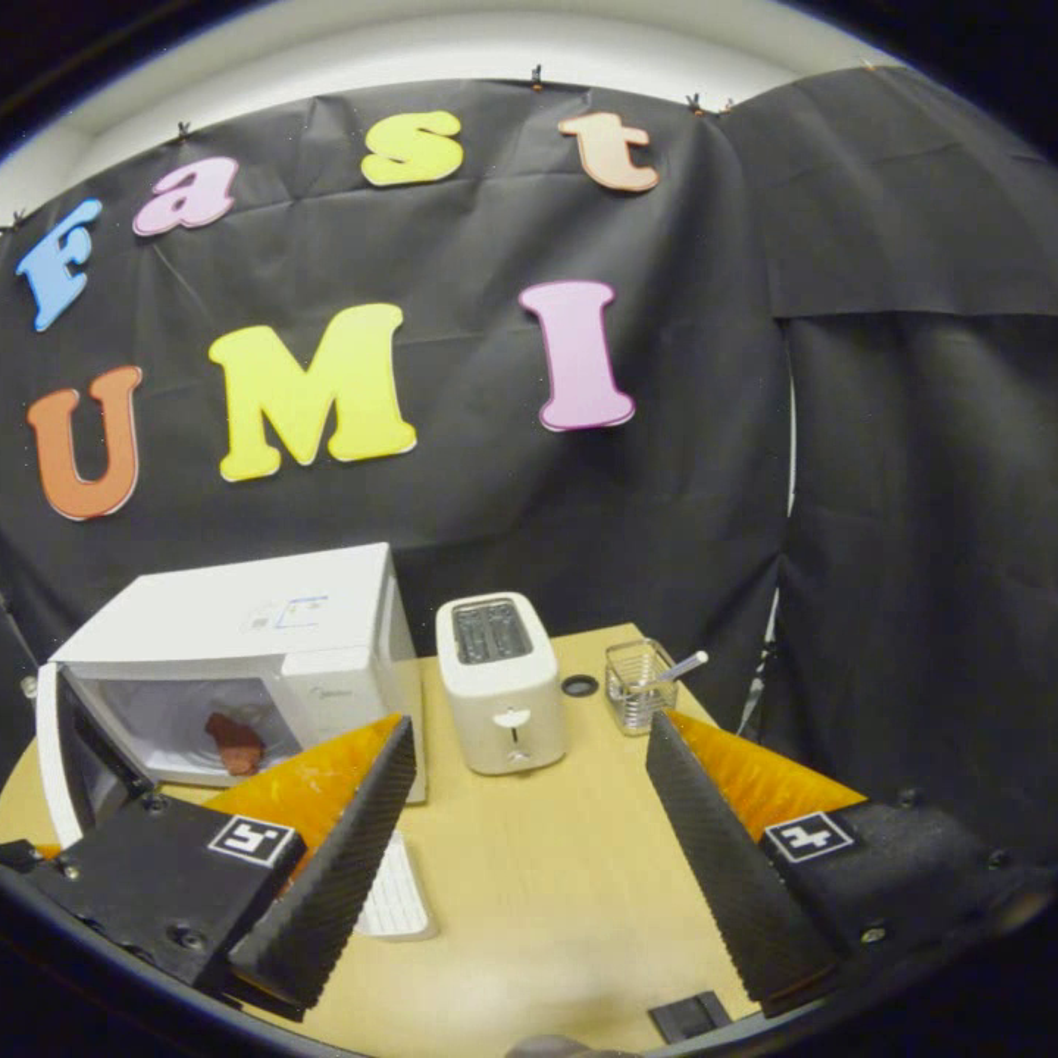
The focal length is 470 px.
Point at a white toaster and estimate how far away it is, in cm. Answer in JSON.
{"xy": [501, 685], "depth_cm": 44.8}
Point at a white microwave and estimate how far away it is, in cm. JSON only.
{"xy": [257, 623], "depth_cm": 41.7}
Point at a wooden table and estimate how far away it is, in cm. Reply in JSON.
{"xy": [567, 867], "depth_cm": 34.8}
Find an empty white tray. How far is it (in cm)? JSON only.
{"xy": [397, 889], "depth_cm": 31.5}
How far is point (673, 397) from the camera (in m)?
0.812
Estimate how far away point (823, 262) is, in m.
0.581
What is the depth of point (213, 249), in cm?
55.6
